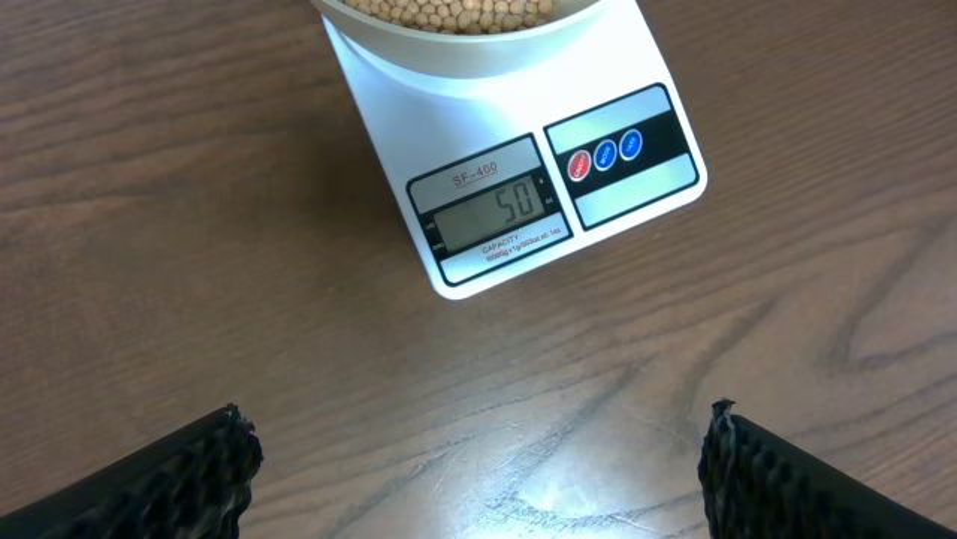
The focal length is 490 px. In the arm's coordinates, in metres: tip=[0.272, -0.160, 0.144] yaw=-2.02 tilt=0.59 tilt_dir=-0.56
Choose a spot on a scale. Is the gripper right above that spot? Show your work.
Scale: pixel (540, 156)
Where the gripper would land: (457, 376)
Offset right in the image ≈ 0.038 m
Offset up in the image ≈ 0.107 m
Image right, in the arm's axes = (cos(yaw), sin(yaw)) = (cos(-2.02), sin(-2.02)) = (-0.434, -0.901)
Image up, in the arm's axes = (-sin(yaw), cos(yaw)) = (0.901, -0.434)
Move = offset right * image right + offset up * image up = 0.038 * (-0.434, -0.901) + 0.107 * (0.901, -0.434) = (0.080, -0.081) m
Goal = tip + move = (0.272, -0.160) + (0.080, -0.081) = (0.352, -0.241) m
Distance to move = sqrt(0.080^2 + (-0.081)^2) = 0.114 m
Lined up (within 0.02 m)? 0.114 >= 0.02, so no
